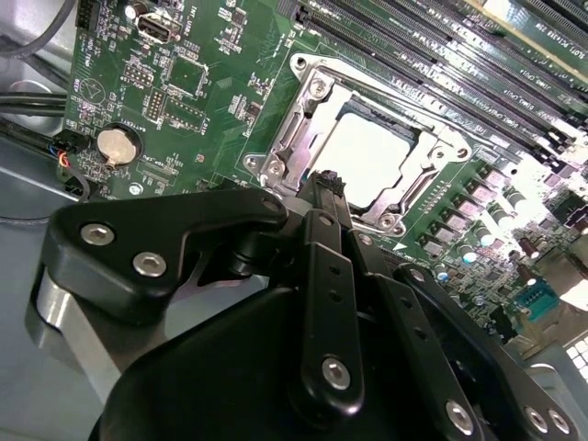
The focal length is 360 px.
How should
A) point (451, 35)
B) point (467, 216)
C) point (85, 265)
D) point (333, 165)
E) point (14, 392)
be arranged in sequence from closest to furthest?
point (85, 265) < point (14, 392) < point (451, 35) < point (333, 165) < point (467, 216)

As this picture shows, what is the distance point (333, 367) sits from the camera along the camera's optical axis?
0.064 metres

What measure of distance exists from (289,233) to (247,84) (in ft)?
0.307

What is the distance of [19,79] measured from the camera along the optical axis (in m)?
0.192

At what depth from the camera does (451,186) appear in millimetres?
198

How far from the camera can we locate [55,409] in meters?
0.128

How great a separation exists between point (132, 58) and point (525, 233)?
23.3 cm

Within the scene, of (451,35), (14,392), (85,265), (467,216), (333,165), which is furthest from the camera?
(467,216)

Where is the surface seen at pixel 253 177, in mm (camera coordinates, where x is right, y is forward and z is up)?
(-22, 200, 22)

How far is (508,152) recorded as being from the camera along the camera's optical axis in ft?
0.609

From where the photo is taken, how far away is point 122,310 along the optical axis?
0.069 metres

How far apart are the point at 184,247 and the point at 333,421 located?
0.047 meters

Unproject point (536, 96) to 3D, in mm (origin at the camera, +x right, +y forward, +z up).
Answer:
(112, 166, 56)

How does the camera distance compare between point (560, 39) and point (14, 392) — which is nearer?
point (14, 392)

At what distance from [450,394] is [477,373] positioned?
0.030 metres

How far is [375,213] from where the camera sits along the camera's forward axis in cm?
20.2

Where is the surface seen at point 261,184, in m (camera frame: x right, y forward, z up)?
(-0.017, 0.198, 0.019)

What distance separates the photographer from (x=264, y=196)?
0.115 m

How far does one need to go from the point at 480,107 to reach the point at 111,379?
0.182m

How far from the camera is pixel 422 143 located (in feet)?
0.585

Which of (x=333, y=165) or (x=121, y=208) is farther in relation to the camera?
(x=333, y=165)

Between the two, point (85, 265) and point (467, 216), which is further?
point (467, 216)

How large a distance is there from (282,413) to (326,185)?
10.4 centimetres
